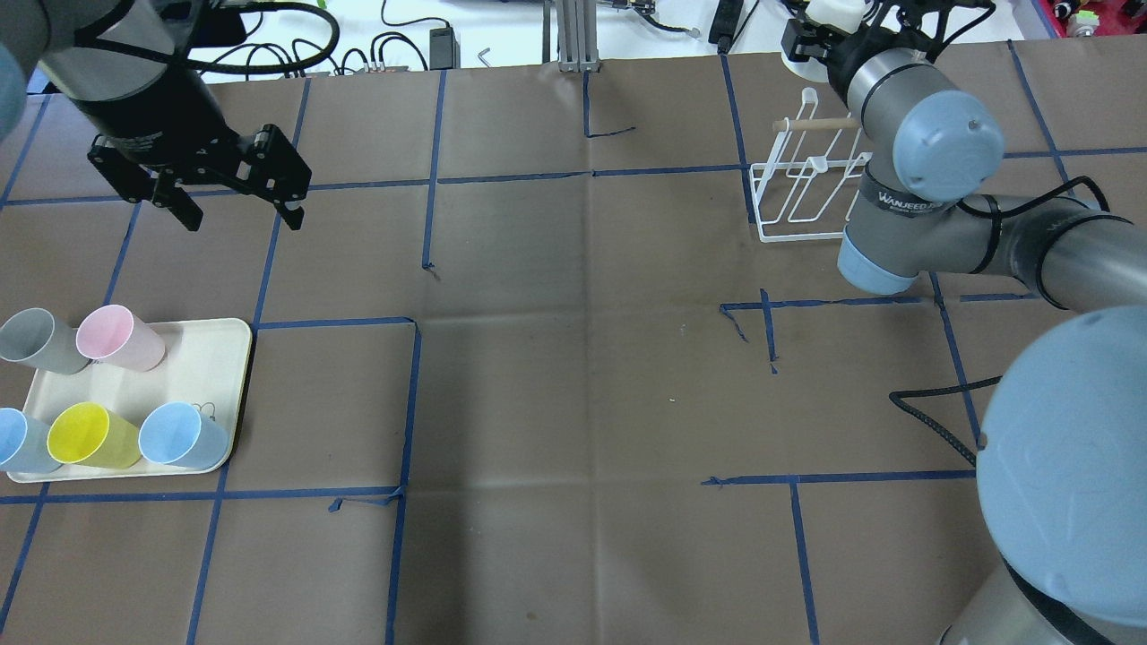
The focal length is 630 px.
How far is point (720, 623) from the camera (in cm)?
71.4
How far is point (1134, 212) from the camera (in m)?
0.91
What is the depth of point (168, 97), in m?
0.41
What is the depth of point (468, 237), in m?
0.95
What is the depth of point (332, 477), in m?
0.80
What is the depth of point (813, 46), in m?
0.65
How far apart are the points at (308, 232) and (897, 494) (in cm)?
90.6
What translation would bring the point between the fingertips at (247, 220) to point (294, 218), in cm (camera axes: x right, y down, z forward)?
4.8, 0.0, -1.5
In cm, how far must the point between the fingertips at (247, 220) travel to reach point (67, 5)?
23.5
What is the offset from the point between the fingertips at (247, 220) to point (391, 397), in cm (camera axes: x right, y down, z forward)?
4.1, 19.2, 29.1
